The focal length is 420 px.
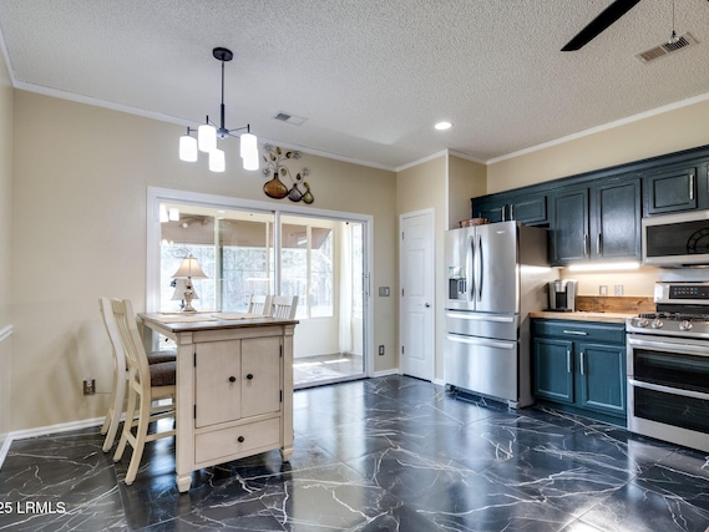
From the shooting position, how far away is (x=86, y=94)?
350 centimetres

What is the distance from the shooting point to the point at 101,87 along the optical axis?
3.38 m

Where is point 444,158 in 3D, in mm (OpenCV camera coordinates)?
(1040, -1239, 4826)

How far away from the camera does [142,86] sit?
334 cm

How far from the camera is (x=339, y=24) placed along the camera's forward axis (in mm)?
2509

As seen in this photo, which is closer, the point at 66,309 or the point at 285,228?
the point at 66,309

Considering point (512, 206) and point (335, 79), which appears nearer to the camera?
point (335, 79)

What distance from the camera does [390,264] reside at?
17.8 ft

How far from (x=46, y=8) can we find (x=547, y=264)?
434cm

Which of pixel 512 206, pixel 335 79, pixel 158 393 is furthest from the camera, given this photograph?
pixel 512 206

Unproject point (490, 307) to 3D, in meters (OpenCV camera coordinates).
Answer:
(1.33, 0.40, 4.07)

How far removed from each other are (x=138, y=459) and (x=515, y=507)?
2119 mm

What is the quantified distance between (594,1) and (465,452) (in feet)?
9.34

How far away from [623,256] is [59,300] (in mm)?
4703

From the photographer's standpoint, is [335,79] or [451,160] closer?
[335,79]

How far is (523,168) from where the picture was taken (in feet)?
15.5

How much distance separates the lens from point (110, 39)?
107 inches

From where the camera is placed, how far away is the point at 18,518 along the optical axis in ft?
6.94

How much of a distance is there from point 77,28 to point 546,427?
432 centimetres

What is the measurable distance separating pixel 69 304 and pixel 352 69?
114 inches

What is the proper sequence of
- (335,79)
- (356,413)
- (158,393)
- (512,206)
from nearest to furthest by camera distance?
(158,393), (335,79), (356,413), (512,206)

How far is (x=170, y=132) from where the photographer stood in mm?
3932

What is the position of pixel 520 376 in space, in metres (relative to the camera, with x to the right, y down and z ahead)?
(1.54, 1.03, 3.85)
